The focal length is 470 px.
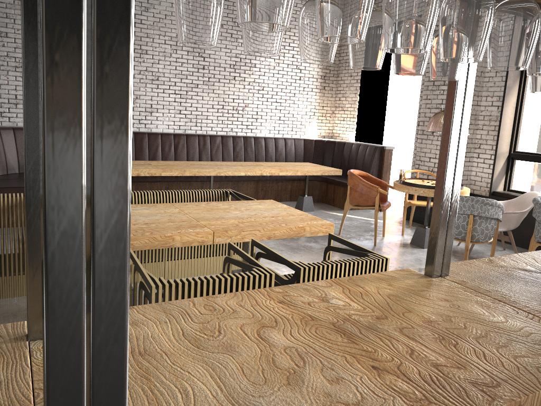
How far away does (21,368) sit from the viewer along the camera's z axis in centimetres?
90

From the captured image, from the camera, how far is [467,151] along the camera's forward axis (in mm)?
6931

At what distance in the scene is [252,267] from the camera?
263 centimetres

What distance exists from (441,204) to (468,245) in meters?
3.33

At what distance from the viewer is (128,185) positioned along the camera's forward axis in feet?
1.54

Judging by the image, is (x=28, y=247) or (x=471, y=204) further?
(x=471, y=204)

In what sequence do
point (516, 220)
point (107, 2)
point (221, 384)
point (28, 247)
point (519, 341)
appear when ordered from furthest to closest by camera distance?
point (516, 220) > point (519, 341) > point (28, 247) > point (221, 384) > point (107, 2)

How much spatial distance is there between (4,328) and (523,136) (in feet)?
23.2

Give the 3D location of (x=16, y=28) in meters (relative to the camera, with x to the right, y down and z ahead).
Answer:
(-3.78, -2.45, 6.98)

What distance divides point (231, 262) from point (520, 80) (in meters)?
5.62

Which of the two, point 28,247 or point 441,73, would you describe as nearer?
point 28,247

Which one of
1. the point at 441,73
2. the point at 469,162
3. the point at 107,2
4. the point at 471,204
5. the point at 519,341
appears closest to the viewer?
the point at 107,2

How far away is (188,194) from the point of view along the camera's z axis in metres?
4.82

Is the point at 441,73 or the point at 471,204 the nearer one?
the point at 441,73

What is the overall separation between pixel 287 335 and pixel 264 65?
8.41 meters

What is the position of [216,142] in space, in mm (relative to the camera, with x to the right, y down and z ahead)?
(-951, -903, 8311)

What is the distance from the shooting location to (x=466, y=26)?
34.4 inches

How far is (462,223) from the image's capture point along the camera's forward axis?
181 inches

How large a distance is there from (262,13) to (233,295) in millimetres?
855

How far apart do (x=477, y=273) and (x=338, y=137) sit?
838 centimetres

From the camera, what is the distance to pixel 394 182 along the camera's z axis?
6.07 m

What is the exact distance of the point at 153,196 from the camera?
4.68 meters

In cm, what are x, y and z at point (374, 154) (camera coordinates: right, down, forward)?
(184, -69, 825)
